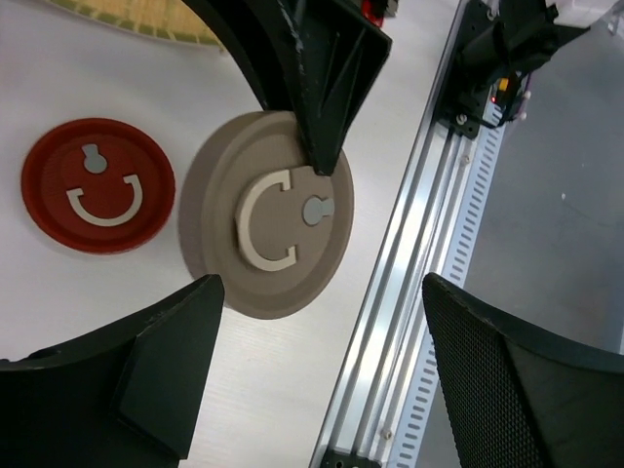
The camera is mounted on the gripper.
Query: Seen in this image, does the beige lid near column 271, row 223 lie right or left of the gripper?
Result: Left.
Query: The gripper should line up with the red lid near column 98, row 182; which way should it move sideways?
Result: Left.
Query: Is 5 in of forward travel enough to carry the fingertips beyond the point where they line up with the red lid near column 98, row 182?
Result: No.
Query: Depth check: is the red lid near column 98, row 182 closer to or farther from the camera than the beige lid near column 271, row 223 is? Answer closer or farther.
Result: Farther.
